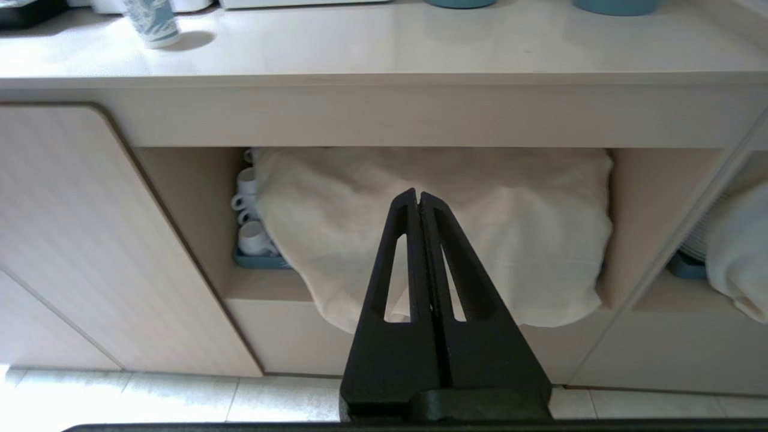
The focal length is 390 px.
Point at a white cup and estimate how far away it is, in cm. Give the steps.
Pixel: (254, 242)
Edges: (257, 255), (258, 222)
Size in pixels = sqrt((258 - 257)**2 + (255 - 222)**2) = 33 px
Real size ~ 7.3 cm
Distance = focal length * real size / size in pixels = 390 * 7.3 / 33 = 86.3 cm
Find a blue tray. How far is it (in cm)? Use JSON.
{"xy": [686, 267], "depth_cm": 80.3}
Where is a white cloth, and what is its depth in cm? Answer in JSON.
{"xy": [737, 231], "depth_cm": 71.0}
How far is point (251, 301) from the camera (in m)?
0.827
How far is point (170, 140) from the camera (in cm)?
54.5
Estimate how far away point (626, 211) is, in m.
0.727
